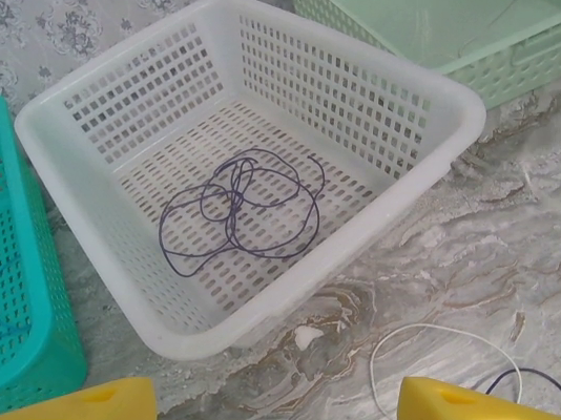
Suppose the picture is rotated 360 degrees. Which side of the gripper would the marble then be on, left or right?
right
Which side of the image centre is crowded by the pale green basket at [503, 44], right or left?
right
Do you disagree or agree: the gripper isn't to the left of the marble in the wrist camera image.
disagree
